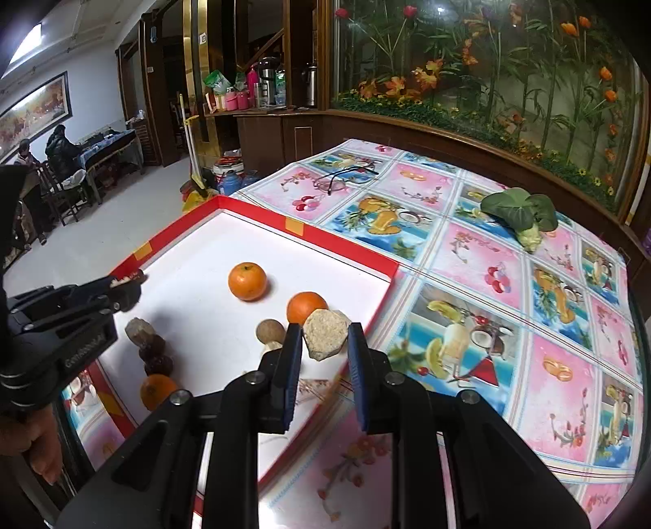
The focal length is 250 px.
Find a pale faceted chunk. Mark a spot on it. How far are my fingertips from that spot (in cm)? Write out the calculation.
Where the fingertips would meet: at (324, 337), depth ≈ 12.9 cm
Pale faceted chunk: at (325, 333), depth ≈ 12.8 cm
Ahead = object depth − fingertip depth = 12.8 − 12.9 = -0.1 cm
Right of the fingertips ≈ 0.1 cm
Down from the fingertips ≈ -0.3 cm
Distance = √(ahead² + right² + down²) = √((-0.1)² + 0.1² + (-0.3)²) = 0.3 cm
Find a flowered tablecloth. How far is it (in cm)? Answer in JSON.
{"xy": [529, 326], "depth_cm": 20.1}
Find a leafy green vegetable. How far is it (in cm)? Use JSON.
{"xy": [520, 215], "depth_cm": 29.4}
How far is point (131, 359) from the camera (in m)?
0.170
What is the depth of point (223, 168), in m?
1.679
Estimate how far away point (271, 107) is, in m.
1.354
